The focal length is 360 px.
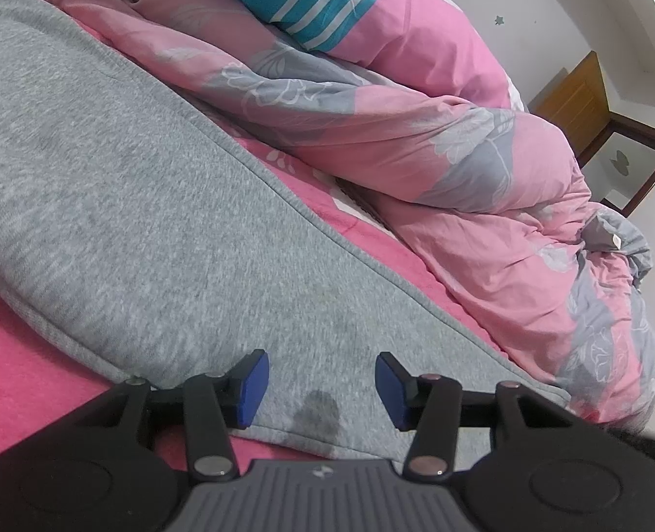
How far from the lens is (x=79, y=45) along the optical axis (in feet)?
0.627

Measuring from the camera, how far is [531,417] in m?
0.079

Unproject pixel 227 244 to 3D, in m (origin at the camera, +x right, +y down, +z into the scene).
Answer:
(-0.053, -0.012, 0.187)

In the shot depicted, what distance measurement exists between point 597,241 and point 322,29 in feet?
2.397

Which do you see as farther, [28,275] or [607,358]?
[607,358]

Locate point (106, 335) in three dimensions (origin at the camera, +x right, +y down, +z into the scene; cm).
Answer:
(-6.5, 2.0, 9.2)

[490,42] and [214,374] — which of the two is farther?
[490,42]

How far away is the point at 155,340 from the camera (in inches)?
4.18

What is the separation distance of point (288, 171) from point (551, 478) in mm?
338

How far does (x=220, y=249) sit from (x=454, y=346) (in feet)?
0.782

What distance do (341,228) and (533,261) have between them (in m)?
0.345

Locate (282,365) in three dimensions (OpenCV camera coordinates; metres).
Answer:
(-0.020, 0.043, 0.153)

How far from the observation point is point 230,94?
29.3 cm

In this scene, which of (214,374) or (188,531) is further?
(214,374)

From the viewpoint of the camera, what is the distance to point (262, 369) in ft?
0.403

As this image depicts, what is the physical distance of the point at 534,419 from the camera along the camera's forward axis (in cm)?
7.8

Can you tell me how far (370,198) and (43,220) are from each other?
42.0 cm

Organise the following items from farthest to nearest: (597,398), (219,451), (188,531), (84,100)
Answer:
(597,398)
(84,100)
(219,451)
(188,531)

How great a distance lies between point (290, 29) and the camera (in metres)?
0.314

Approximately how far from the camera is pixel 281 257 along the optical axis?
21.8 cm

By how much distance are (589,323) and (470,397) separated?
0.562 meters

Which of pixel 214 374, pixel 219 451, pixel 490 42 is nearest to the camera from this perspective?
pixel 219 451

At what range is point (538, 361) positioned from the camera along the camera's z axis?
45.4 cm
